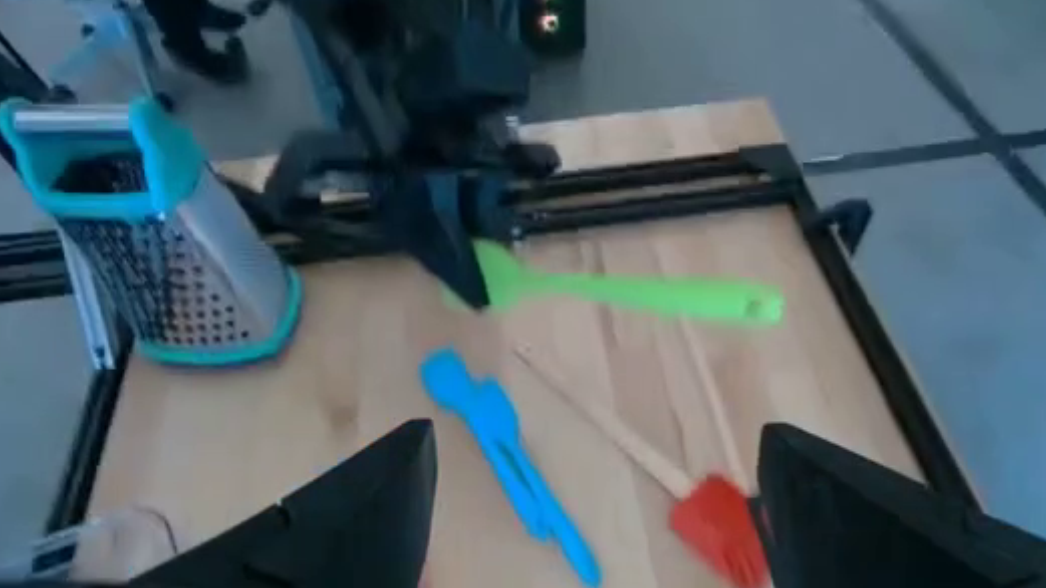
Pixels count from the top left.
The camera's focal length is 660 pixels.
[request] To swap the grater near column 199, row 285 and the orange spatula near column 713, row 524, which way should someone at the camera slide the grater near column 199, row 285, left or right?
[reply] right
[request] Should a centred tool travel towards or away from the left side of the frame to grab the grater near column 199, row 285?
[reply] towards
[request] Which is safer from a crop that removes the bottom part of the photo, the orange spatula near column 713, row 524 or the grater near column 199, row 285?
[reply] the grater
